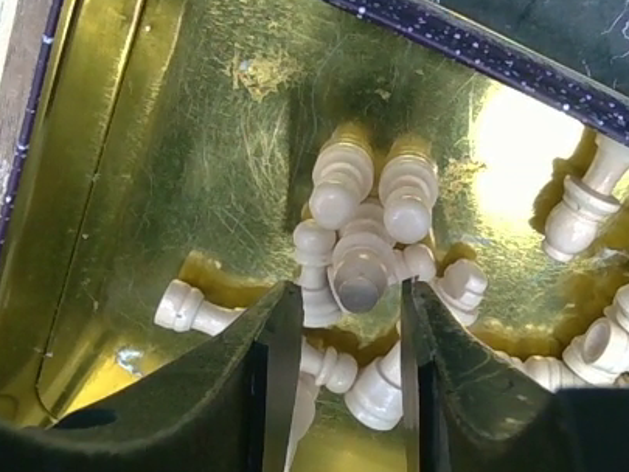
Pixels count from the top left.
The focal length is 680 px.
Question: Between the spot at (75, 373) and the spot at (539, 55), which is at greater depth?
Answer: The spot at (75, 373).

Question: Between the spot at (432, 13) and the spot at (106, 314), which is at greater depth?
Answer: The spot at (106, 314).

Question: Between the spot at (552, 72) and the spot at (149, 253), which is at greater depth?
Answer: The spot at (149, 253).

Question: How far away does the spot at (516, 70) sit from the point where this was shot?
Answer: 0.121 m.

